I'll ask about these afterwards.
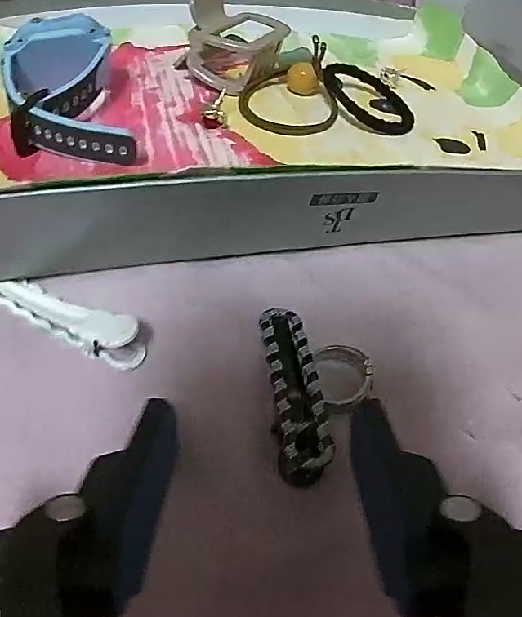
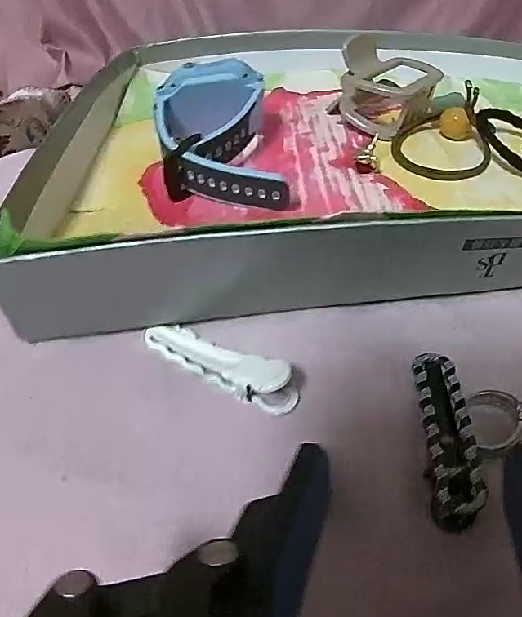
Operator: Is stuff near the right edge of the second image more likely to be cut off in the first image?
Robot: no
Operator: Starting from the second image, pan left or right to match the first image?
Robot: right
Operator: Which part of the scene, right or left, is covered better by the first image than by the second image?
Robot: right
